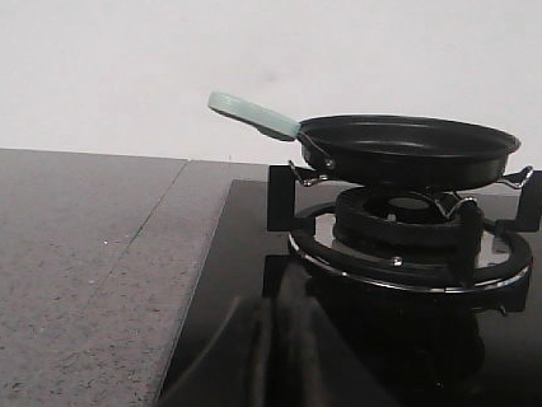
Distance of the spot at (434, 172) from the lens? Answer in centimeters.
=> I'd estimate 38.2 centimeters.
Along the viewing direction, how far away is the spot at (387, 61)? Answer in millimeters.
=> The spot at (387, 61) sits about 705 millimeters away.
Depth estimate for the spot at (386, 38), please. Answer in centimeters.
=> Somewhere near 69.7 centimeters.
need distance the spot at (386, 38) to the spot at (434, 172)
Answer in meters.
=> Approximately 0.357 meters.
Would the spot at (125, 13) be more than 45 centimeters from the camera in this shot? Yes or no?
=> Yes
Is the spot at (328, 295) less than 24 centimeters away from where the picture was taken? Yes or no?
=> No
